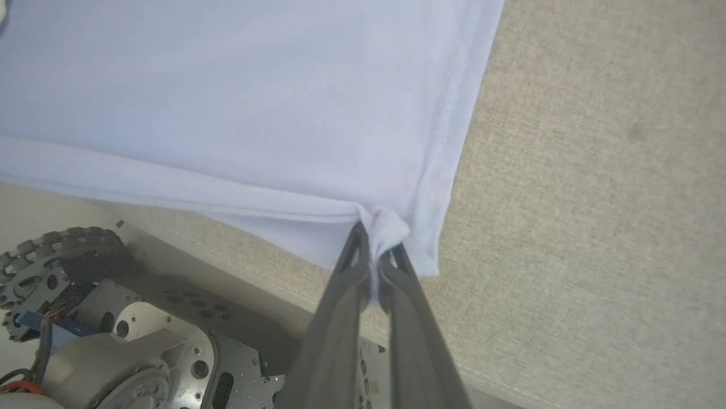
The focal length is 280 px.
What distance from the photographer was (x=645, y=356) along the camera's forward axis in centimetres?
14.4

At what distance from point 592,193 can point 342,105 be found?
14.3 cm

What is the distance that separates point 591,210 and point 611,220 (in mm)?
11

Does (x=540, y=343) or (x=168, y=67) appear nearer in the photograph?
(x=540, y=343)

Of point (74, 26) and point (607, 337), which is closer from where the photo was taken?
point (607, 337)

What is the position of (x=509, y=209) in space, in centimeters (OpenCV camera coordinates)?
(7.8, 0.3, 15.1)

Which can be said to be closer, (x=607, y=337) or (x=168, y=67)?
(x=607, y=337)

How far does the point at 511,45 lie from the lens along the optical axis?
0.153 meters

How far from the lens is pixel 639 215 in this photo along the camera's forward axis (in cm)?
14.3

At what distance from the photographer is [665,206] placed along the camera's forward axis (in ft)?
0.465

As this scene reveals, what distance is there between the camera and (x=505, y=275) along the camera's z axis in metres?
0.152

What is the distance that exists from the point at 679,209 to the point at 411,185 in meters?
0.141

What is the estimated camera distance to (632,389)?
0.476 feet

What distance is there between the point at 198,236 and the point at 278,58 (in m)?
0.125

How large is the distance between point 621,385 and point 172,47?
328mm

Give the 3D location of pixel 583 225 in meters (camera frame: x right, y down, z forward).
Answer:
(0.116, 0.011, 0.147)

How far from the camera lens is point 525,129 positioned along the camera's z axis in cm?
15.0

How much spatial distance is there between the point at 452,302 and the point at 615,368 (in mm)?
94

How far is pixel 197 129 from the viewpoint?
0.171m

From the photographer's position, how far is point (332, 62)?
0.520ft

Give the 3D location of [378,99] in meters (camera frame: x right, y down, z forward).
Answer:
(0.008, -0.058, 0.155)
